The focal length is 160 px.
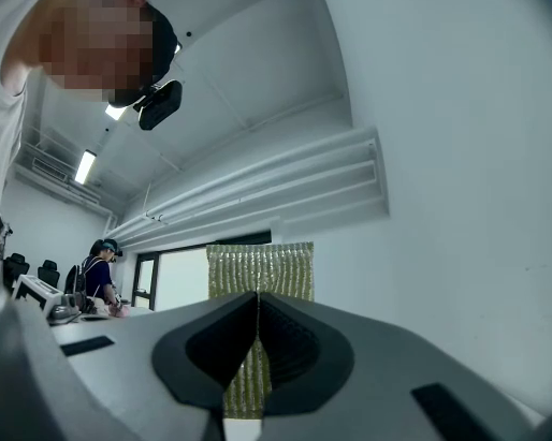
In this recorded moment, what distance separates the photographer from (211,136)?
2.144 m

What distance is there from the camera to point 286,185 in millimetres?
1425

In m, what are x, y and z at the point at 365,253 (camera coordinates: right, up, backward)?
(0.684, -0.254, -1.153)

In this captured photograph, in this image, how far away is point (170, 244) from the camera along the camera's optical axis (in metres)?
2.163

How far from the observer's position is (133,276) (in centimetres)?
272.1

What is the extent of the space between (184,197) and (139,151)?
1.867m

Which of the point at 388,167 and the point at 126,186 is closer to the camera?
the point at 388,167

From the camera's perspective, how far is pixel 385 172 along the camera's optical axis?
3.291 feet

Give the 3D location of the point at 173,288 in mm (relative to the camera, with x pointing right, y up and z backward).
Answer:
(-1643, -1118, -2228)

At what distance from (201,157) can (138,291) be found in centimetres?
306.2

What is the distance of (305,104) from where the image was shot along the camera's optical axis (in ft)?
5.594

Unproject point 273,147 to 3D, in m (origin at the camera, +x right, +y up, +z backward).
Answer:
(-0.022, 0.816, -1.711)

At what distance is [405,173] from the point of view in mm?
714

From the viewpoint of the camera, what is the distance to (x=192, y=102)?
162.2 centimetres

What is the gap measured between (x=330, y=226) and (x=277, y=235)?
0.467 m

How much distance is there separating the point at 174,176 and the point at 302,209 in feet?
7.799

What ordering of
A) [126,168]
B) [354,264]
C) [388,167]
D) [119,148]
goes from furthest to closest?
[126,168]
[119,148]
[354,264]
[388,167]

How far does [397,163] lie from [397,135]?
0.168m

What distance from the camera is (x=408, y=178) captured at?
698 mm

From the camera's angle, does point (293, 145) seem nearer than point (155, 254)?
Yes

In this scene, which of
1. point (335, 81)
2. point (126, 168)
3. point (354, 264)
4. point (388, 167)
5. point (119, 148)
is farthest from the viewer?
point (126, 168)

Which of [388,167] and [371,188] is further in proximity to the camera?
[371,188]

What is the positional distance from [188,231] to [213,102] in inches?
68.95
